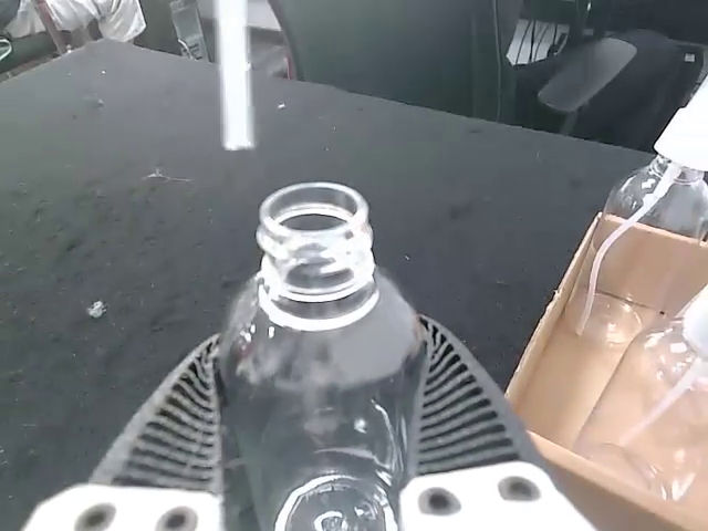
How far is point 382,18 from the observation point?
25.96 inches

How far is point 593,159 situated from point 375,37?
398 mm

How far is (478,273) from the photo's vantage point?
29.7cm

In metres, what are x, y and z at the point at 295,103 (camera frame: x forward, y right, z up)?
(0.479, -0.049, 0.148)

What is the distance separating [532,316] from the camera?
10.74 inches

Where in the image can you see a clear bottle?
(319, 332)

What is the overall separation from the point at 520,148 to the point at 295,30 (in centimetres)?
40.0

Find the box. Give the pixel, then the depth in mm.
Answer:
[559,377], 254 mm

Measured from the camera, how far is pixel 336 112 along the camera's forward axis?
0.460 m

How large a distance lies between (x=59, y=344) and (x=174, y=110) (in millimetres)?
279

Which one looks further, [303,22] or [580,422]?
[303,22]

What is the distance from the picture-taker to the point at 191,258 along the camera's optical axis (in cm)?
32.5

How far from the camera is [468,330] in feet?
0.886

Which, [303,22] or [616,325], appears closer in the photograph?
[616,325]

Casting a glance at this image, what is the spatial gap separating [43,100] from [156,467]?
1.844ft

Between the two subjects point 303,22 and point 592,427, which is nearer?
point 592,427

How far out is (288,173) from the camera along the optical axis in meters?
0.393

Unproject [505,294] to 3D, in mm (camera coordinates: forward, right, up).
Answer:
(284, 89, -20)

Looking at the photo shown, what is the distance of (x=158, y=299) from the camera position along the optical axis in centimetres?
30.1
